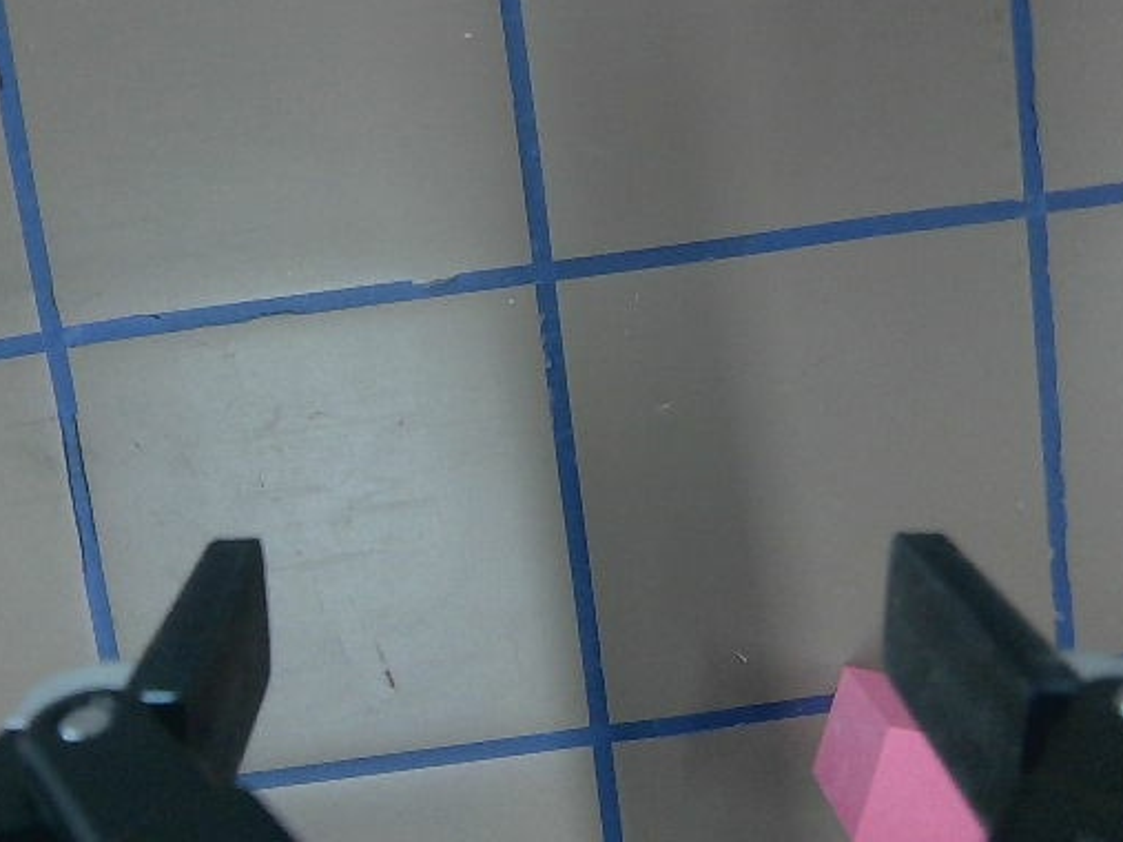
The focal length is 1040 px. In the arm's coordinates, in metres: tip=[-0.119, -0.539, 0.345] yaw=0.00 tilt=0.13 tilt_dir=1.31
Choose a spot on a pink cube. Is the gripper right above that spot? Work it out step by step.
Pink cube: pixel (889, 787)
Going straight down, the gripper lands at: (519, 327)
Gap right in the picture ~ 0.162 m
Gap up in the picture ~ -0.202 m
Picture right, in the arm's axes = (cos(yaw), sin(yaw)) = (cos(0.00), sin(0.00)) = (1.000, 0.000)
Picture up, in the arm's axes = (-sin(yaw), cos(yaw)) = (0.000, 1.000)
Move = gap right * picture right + gap up * picture up = 0.162 * (1.000, 0.000) + (-0.202) * (0.000, 1.000) = (0.162, -0.202) m
Goal = tip + move = (-0.119, -0.539) + (0.162, -0.202) = (0.043, -0.741) m
Length of the move = sqrt(0.162**2 + (-0.202)**2) = 0.259 m
Lined up (within 0.02 m)? 0.259 >= 0.02, so no
